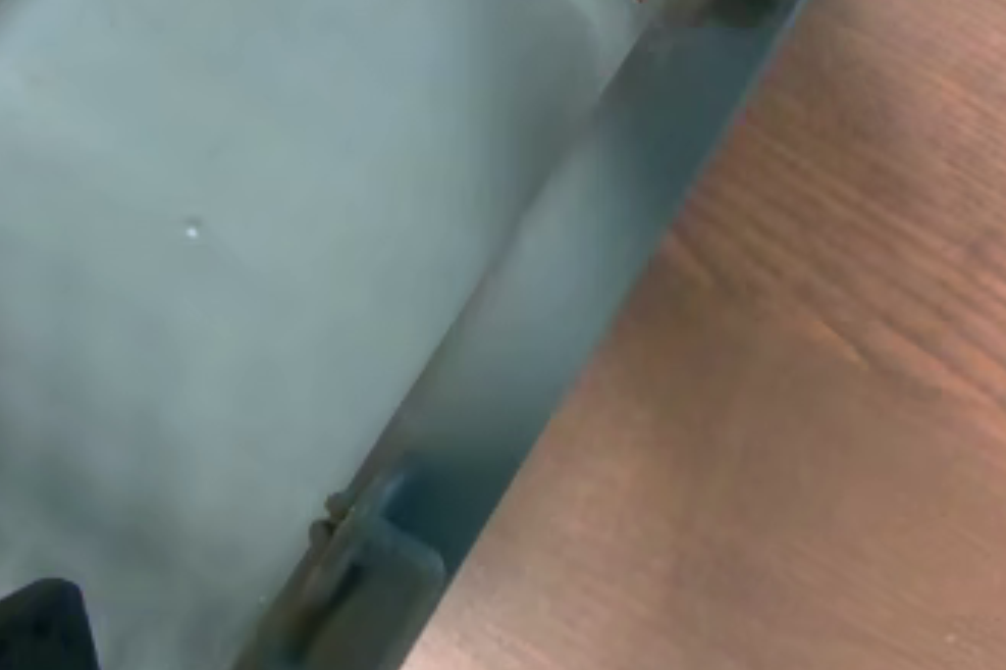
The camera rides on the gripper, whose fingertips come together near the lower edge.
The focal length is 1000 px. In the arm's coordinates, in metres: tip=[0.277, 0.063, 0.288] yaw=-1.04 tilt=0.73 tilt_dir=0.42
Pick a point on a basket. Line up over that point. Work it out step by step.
Basket: pixel (99, 298)
Spot straight below the gripper: (472, 580)
Gap right in the picture ≈ -0.151 m
Gap up in the picture ≈ 0.106 m
Picture right, in the arm's axes = (cos(yaw), sin(yaw)) = (cos(-1.04), sin(-1.04)) = (0.506, -0.862)
Picture up, in the arm's axes = (-sin(yaw), cos(yaw)) = (0.862, 0.506)
Move = gap right × picture right + gap up × picture up = -0.151 × (0.506, -0.862) + 0.106 × (0.862, 0.506) = (0.015, 0.184) m
New position = tip + move = (0.277, 0.063) + (0.015, 0.184) = (0.292, 0.247) m
Length of the move = √(0.015² + 0.184²) = 0.185 m
Already lined up (within 0.02 m)? 0.185 ≥ 0.02, so no
